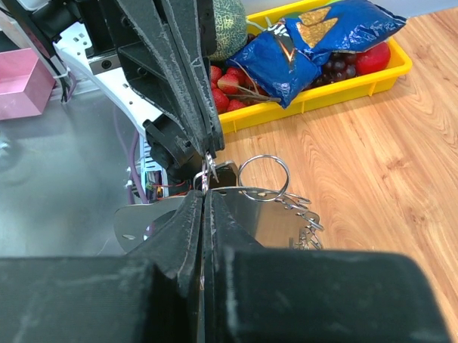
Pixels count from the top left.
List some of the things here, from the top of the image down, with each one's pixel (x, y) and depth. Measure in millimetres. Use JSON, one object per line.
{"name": "red strawberry", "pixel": [377, 58], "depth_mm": 544}
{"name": "blue chip bag", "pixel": [272, 60], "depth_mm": 541}
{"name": "dark grape bunch", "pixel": [340, 66], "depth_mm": 535}
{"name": "red strawberry", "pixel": [241, 75], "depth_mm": 572}

